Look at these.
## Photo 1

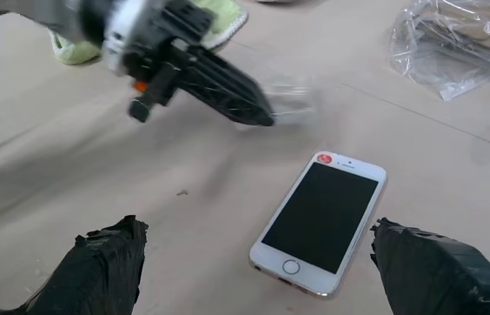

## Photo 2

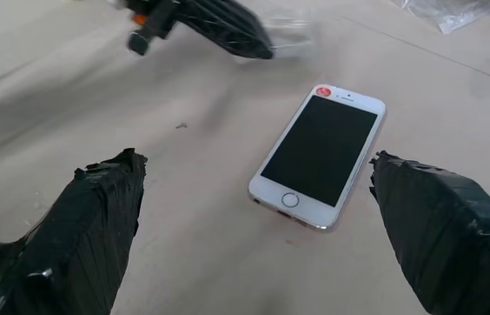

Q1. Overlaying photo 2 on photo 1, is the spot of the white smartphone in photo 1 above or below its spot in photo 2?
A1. Below

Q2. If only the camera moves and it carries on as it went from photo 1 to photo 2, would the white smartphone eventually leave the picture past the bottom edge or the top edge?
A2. The top edge

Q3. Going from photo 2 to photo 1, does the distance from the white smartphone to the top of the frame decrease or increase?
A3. Increase

